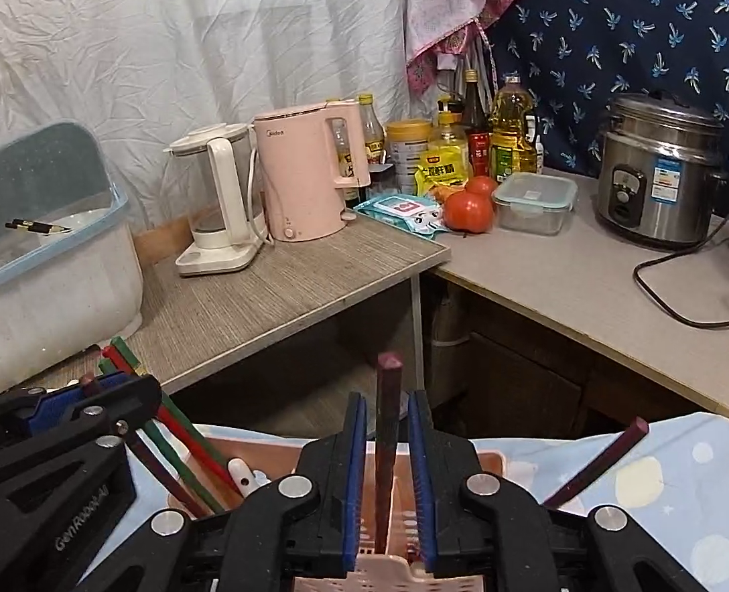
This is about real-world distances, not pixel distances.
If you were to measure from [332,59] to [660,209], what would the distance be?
2.430 feet

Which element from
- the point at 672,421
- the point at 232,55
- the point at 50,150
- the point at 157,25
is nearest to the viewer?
the point at 672,421

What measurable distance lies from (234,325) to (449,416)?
64.0 centimetres

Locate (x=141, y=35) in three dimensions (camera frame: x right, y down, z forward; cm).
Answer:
(-40.1, -46.1, 55.0)

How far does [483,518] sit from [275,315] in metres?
0.484

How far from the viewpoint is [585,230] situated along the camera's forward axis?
2.338 ft

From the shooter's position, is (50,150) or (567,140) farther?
(567,140)

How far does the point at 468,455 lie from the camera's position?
0.289 ft

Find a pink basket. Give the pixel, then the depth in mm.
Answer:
(384, 591), 206 mm

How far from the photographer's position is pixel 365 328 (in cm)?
89.0

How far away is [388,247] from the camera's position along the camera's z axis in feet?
2.195

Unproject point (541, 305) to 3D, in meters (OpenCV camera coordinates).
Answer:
(0.238, 0.012, 0.527)

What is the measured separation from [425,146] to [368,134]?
0.501ft

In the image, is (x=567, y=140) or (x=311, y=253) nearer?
(x=311, y=253)

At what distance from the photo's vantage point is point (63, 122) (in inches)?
17.22

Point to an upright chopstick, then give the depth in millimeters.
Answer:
[387,424], 119 millimeters

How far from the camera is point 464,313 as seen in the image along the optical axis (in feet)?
2.691

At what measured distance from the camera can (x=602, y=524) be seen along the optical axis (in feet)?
0.192

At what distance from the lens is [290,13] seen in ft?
2.385
